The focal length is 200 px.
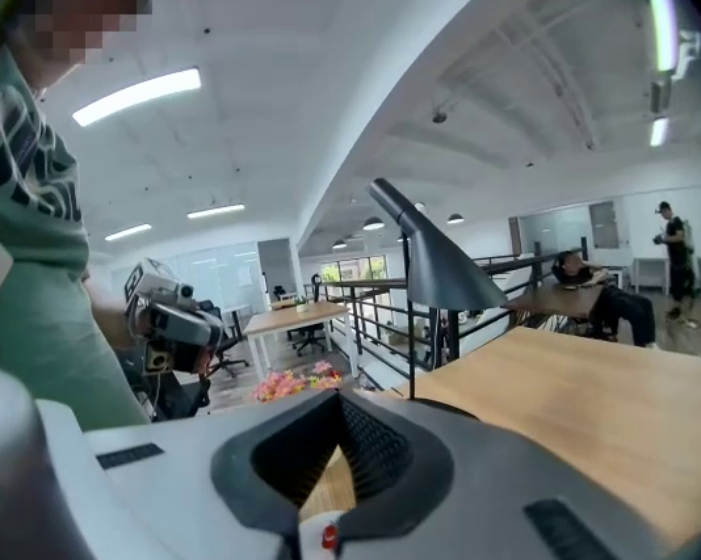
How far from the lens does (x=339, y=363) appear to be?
7.353 ft

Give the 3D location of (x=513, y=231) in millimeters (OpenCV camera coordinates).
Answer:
(4668, -1452, 4788)

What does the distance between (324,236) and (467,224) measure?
4720 mm

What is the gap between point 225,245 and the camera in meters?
4.43

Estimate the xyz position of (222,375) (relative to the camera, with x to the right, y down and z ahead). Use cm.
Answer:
(-175.1, 129.7, 223.4)

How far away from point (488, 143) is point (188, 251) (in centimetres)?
744.0

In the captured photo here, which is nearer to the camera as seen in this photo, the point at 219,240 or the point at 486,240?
the point at 219,240

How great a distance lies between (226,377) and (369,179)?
5.19 m

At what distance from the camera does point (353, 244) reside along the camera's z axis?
21.584ft

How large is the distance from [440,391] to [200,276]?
546.2cm

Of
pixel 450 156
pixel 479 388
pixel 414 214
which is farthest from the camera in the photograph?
pixel 450 156

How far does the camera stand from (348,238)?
259.37 inches

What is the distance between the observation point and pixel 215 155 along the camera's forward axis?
9.536 feet

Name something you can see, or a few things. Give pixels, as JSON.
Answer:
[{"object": "strawberry", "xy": [330, 535]}]

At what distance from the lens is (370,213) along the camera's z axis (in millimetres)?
6475

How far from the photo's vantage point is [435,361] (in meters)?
1.09

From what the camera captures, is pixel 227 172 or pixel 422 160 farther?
pixel 422 160

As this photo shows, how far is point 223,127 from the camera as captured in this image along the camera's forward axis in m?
2.35
